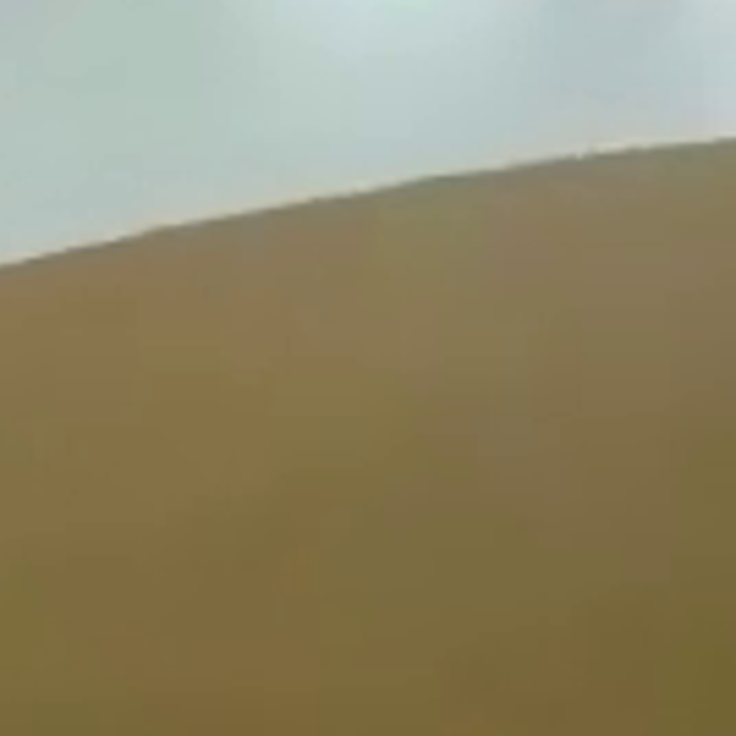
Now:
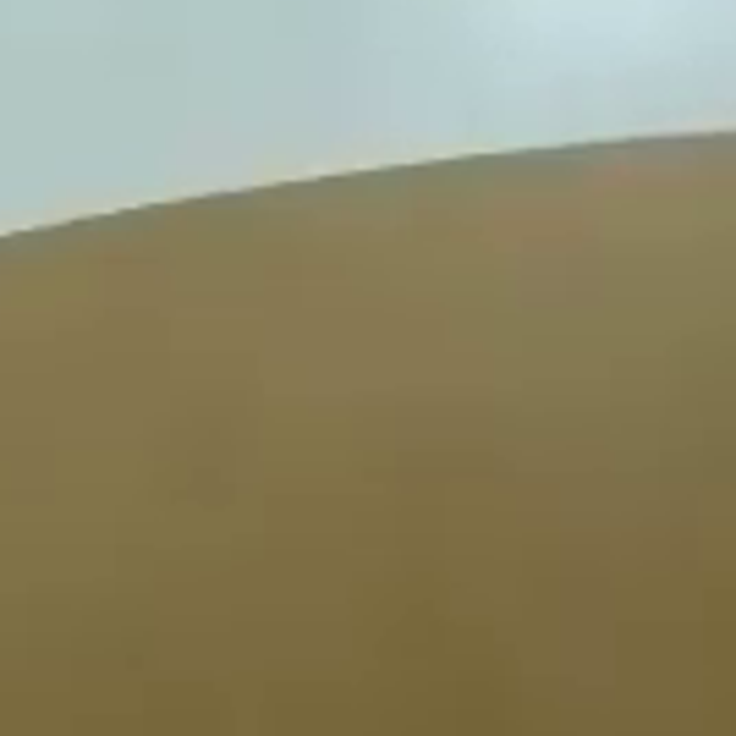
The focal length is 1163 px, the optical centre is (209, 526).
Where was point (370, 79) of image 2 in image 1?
[236, 115]
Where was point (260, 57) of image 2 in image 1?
[117, 105]
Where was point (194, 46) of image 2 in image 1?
[45, 101]
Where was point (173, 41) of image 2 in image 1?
[21, 98]
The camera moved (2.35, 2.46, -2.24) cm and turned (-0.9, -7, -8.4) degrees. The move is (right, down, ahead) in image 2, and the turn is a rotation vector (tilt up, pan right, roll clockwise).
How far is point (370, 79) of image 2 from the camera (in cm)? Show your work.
In image 1: (236, 115)
Lens distortion: too large to triangulate
Estimated depth ~ 49.0 cm
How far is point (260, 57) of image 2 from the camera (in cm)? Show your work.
In image 1: (117, 105)
Lens distortion: too large to triangulate
Estimated depth ~ 51.3 cm
